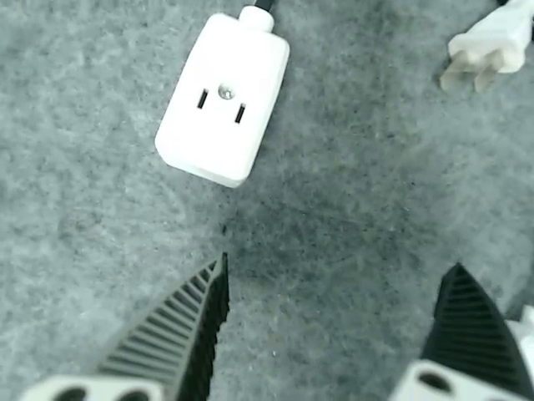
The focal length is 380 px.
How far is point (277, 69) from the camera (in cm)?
11.7
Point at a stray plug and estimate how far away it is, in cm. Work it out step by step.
Pixel: (488, 46)
Endpoints: (474, 24), (506, 72)
Apparent size = √((506 - 474)² + (72 - 24)²) = 58 px
Real size ≈ 2.1 cm
Depth = focal length · real size / apparent size = 380 · 2.1 / 58 = 13.8 cm
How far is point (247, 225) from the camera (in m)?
0.136
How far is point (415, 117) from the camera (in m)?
0.141
